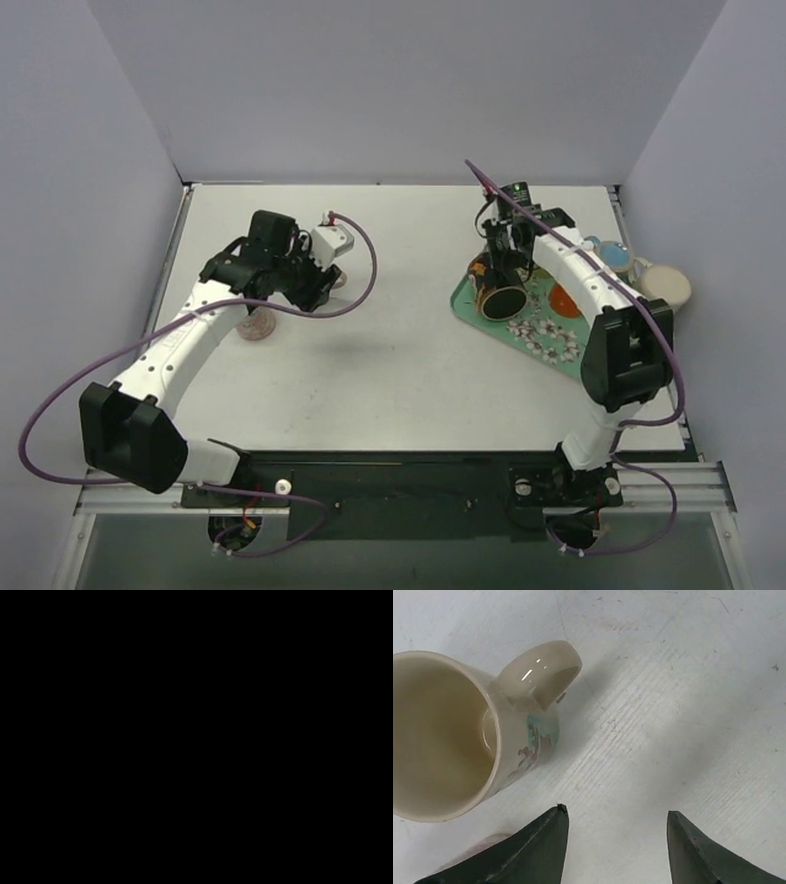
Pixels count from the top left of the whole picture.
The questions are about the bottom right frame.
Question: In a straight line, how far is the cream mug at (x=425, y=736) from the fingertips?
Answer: ~17.1 centimeters

